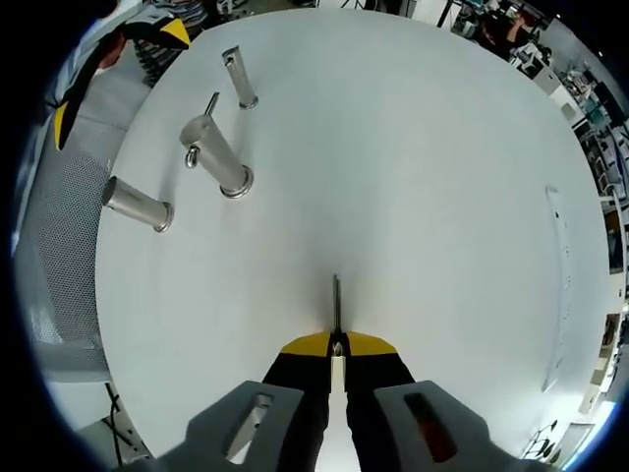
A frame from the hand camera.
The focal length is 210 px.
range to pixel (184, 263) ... 12.5 centimeters
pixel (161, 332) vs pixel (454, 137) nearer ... Pixel (161, 332)
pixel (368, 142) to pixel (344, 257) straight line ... 9.0 centimeters
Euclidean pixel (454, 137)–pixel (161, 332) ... 30.8 centimeters
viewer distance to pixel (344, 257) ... 13.0 centimeters
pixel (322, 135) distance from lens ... 14.6 centimeters
